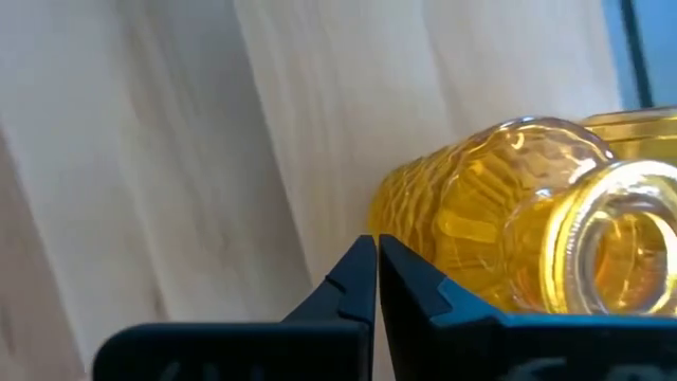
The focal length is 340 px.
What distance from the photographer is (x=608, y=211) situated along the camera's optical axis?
0.090 m

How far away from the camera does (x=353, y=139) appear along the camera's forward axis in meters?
0.160

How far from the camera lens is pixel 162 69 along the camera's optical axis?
18.0 centimetres

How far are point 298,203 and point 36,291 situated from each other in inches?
5.47

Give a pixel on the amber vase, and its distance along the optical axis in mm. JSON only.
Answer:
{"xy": [497, 212], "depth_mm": 100}

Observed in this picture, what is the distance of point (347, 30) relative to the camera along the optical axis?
0.158 m

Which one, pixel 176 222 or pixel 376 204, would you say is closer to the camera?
pixel 376 204

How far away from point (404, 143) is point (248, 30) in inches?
3.41

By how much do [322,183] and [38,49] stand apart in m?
0.155

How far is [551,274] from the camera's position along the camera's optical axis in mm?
86

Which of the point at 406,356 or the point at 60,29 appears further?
the point at 60,29

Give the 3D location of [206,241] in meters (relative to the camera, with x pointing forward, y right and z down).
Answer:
(0.186, -0.075, 0.028)

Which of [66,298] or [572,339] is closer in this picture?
[572,339]

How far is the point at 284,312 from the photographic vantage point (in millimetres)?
196

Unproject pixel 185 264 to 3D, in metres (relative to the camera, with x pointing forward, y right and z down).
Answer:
(0.184, -0.086, 0.039)

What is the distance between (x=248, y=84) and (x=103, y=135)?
0.257ft

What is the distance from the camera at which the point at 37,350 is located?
0.168m

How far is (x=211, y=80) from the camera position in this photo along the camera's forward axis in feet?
0.611
